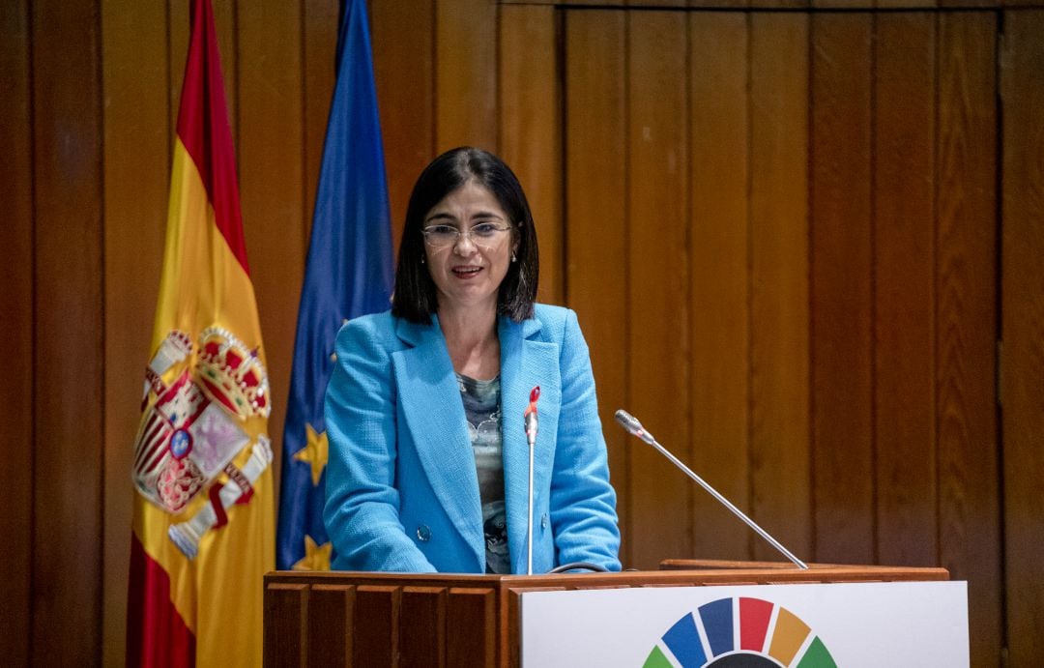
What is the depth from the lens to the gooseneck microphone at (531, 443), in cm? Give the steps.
Edges: (534, 386), (527, 573)
True size across the line of sight ≈ 26.8 cm
Size in the image = √((534 − 527)² + (573 − 386)²) = 187 px
Focal length ≈ 3970 px
Depth = focal length × true size / size in the image = 3970 × 26.8 / 187 = 569.0 cm
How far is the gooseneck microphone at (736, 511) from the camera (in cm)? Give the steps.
Edges: (615, 411), (800, 568)
True size across the line of sight ≈ 34.5 cm
Size in the image = √((800 − 615)² + (568 − 411)²) = 243 px
Depth = focal length × true size / size in the image = 3970 × 34.5 / 243 = 563.6 cm
